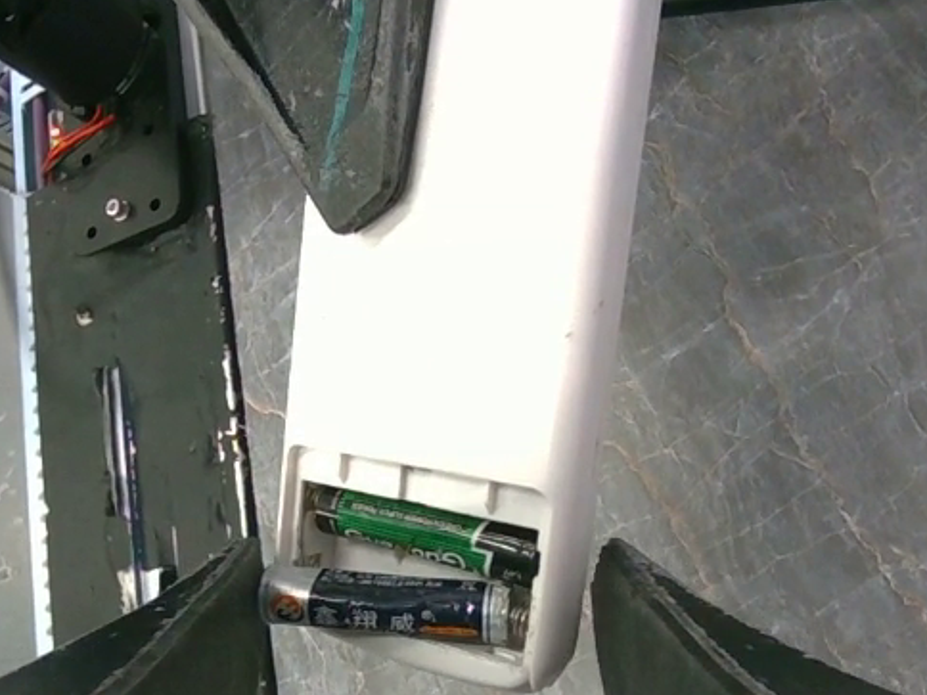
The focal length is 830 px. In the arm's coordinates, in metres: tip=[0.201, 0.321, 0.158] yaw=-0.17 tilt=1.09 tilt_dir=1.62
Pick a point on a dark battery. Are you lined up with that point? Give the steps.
Dark battery: pixel (338, 600)
Where the gripper would land, going straight down: (429, 553)
Offset right in the picture: about -0.008 m
Offset up in the picture: about -0.008 m
Picture right, in the arm's axes = (cos(yaw), sin(yaw)) = (cos(-0.17), sin(-0.17)) = (0.986, -0.169)
Picture up, in the arm's axes = (-sin(yaw), cos(yaw)) = (0.169, 0.986)
Move = offset right * picture right + offset up * picture up = -0.008 * (0.986, -0.169) + (-0.008) * (0.169, 0.986) = (-0.009, -0.007) m
Goal = tip + move = (0.201, 0.321) + (-0.009, -0.007) = (0.192, 0.314) m
Distance to move = sqrt((-0.009)^2 + (-0.007)^2) = 0.011 m
Lined up (within 0.02 m)? 0.011 < 0.02, so yes
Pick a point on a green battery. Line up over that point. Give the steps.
Green battery: pixel (491, 548)
Where the gripper would land, going straight down: (429, 553)
Offset right in the picture: about 0.018 m
Offset up in the picture: about -0.001 m
Picture right, in the arm's axes = (cos(yaw), sin(yaw)) = (cos(-0.17), sin(-0.17)) = (0.986, -0.169)
Picture up, in the arm's axes = (-sin(yaw), cos(yaw)) = (0.169, 0.986)
Move = offset right * picture right + offset up * picture up = 0.018 * (0.986, -0.169) + (-0.001) * (0.169, 0.986) = (0.018, -0.004) m
Goal = tip + move = (0.201, 0.321) + (0.018, -0.004) = (0.219, 0.317) m
Distance to move = sqrt(0.018^2 + (-0.004)^2) = 0.018 m
Lined up before the move (within 0.02 m)? 0.018 < 0.02, so yes
